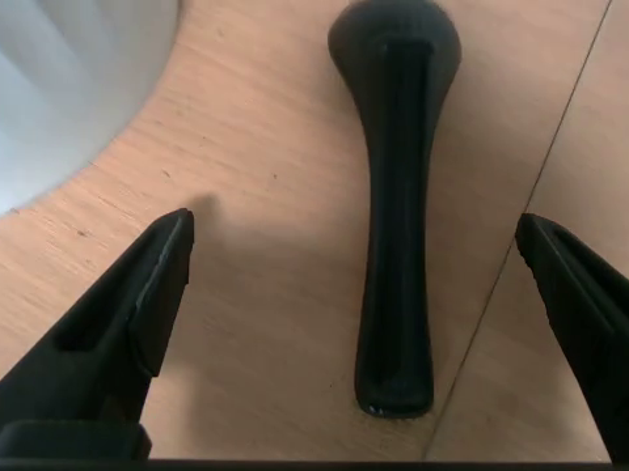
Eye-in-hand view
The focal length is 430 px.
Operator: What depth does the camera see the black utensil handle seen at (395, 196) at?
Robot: 13.9 cm
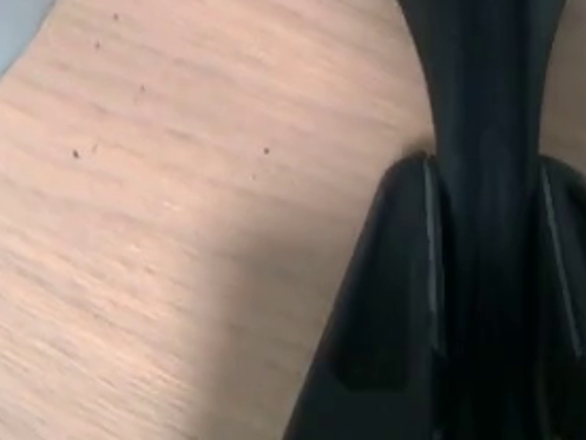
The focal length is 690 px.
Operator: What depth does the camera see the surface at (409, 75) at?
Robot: 13.6 cm
